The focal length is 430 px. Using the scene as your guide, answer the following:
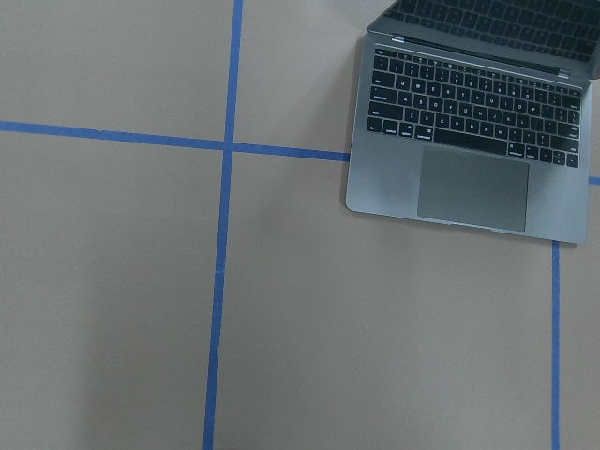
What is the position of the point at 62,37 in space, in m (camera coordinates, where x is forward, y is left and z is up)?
(0.458, 0.251, 0.201)

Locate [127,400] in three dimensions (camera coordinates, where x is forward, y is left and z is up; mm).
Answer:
(437, 173, -175)

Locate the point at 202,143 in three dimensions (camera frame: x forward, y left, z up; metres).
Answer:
(0.472, 0.106, 0.090)

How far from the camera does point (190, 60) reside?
0.478 meters

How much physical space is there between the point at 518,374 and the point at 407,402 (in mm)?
141

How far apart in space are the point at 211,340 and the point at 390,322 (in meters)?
0.197

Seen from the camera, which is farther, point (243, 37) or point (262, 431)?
point (243, 37)

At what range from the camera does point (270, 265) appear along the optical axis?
1.550ft

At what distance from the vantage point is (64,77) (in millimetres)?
455

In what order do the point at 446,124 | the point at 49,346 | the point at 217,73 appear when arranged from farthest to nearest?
the point at 446,124 → the point at 217,73 → the point at 49,346

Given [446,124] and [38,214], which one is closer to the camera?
[38,214]

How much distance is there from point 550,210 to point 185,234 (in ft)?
1.420

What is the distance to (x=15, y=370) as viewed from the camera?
1.390 ft

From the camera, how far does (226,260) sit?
465mm

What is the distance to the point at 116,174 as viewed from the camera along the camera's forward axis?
0.455 m

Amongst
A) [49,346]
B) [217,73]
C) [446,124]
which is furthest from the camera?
[446,124]

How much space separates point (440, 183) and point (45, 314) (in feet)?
1.462

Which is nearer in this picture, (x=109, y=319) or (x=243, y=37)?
(x=109, y=319)

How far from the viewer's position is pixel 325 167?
1.615ft

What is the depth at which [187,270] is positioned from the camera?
18.03 inches

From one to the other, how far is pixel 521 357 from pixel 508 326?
0.129ft

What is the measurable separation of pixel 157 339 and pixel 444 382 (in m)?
0.320

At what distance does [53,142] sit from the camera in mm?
448
